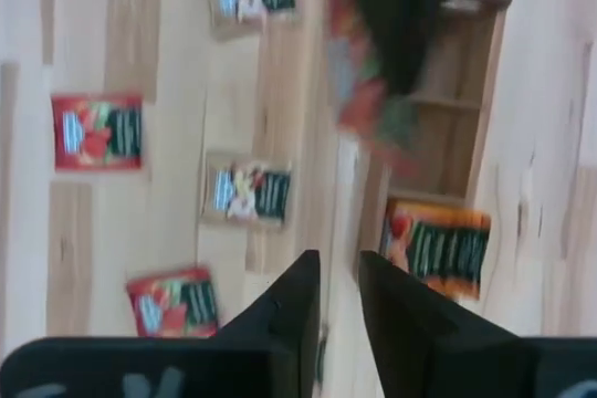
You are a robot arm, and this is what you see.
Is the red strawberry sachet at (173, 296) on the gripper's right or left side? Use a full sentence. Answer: The side of the gripper that the red strawberry sachet at (173, 296) is on is the left.
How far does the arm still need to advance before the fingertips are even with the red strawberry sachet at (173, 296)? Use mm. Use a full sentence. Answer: The forward distance from the fingertips along the approach axis to the red strawberry sachet at (173, 296) is 177mm.
